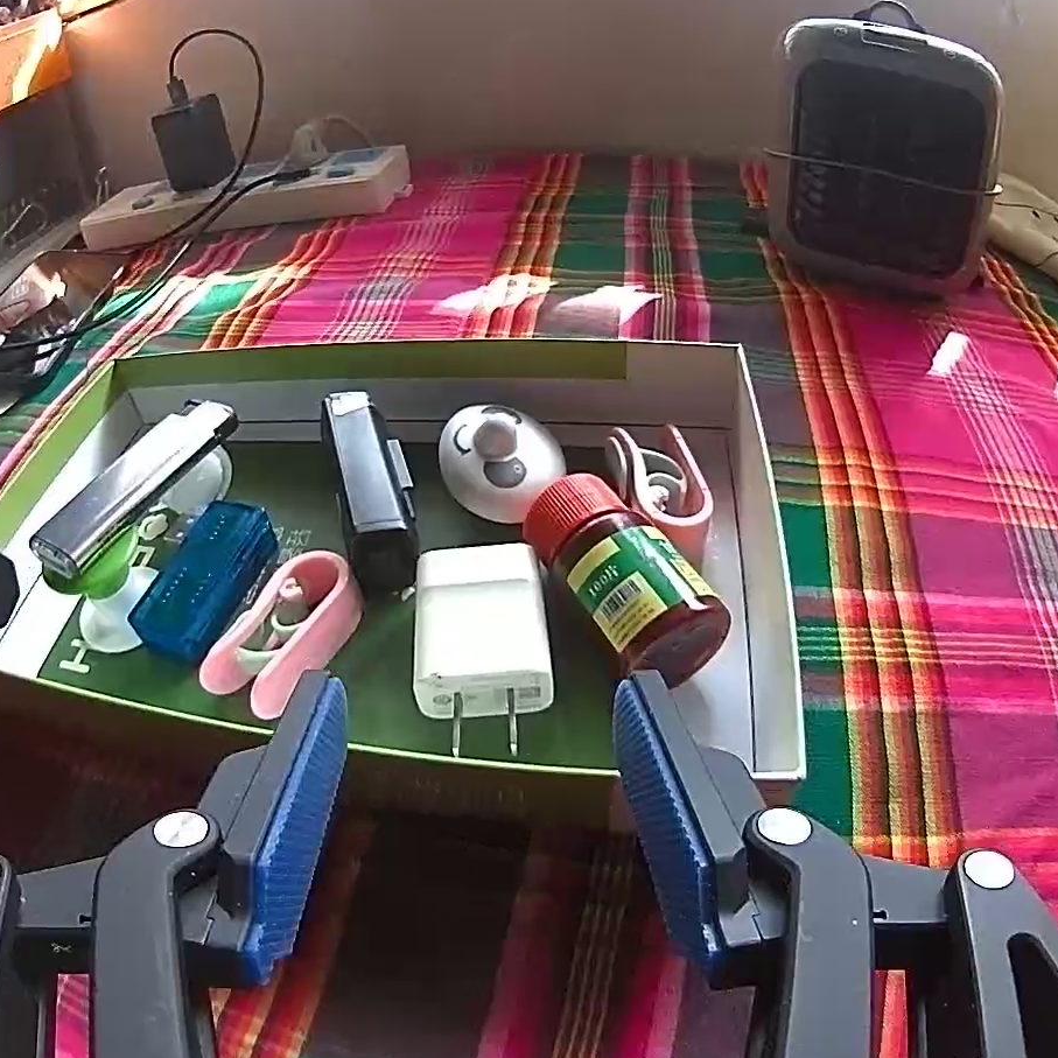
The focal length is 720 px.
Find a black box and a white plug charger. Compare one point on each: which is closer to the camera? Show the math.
Black box: at (369, 492), depth ≈ 19.9 cm
White plug charger: at (482, 629), depth ≈ 17.0 cm
Depths: 17.0 < 19.9
Answer: white plug charger
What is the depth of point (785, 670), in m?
0.143
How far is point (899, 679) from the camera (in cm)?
16.4
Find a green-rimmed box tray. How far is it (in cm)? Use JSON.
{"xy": [777, 568], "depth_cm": 15.9}
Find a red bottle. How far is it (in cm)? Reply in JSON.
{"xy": [625, 574], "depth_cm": 16.3}
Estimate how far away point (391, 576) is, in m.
0.201
